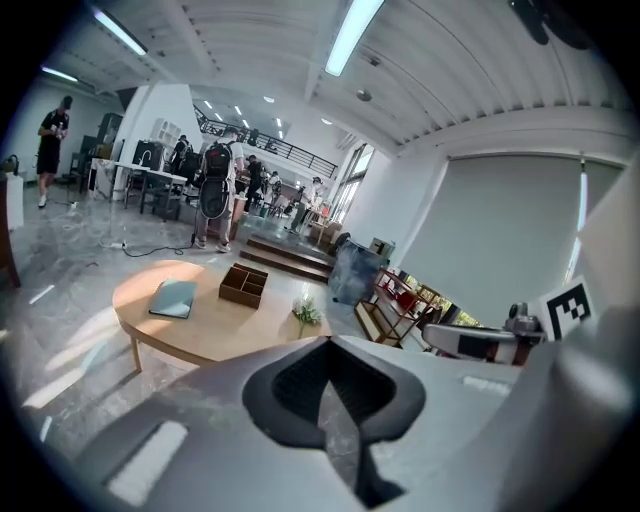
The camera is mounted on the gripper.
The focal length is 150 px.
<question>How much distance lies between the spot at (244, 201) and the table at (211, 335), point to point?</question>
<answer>about 2.44 m</answer>
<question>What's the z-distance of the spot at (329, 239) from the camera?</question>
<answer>about 3.90 m</answer>
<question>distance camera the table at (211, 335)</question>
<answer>about 0.41 m</answer>
